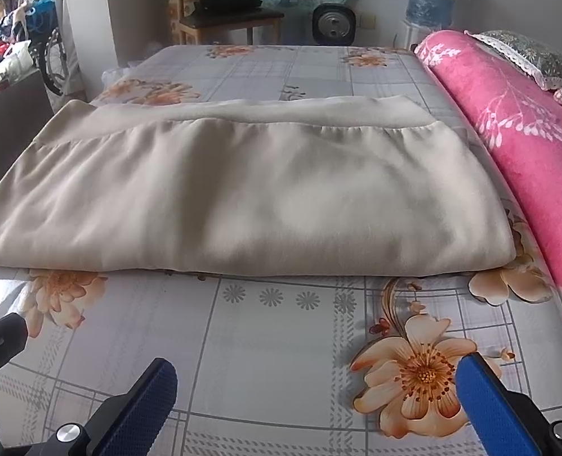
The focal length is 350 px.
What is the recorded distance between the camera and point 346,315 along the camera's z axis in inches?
8.56

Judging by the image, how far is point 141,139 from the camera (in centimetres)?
30.2

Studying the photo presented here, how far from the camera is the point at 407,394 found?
173mm

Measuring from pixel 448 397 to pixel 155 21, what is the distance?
2184 mm

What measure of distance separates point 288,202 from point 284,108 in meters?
0.141

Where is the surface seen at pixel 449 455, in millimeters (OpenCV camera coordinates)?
(90, 122, 142)

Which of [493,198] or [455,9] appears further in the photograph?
[455,9]

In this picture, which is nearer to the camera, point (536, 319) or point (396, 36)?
point (536, 319)

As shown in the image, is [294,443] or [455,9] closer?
[294,443]

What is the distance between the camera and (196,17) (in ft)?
4.405

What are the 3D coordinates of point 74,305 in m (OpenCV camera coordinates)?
(-0.158, 0.053, 0.226)

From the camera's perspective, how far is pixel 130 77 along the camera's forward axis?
57.0cm

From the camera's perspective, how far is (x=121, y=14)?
142.1 cm

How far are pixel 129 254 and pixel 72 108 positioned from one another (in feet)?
0.977

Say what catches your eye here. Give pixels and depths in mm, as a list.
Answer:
- flowered grey checked table cover (273, 400): 178 mm
- large beige garment (245, 197): 261 mm

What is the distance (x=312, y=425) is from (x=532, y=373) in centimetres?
13.8

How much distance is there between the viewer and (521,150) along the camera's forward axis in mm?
333

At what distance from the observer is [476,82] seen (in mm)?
480
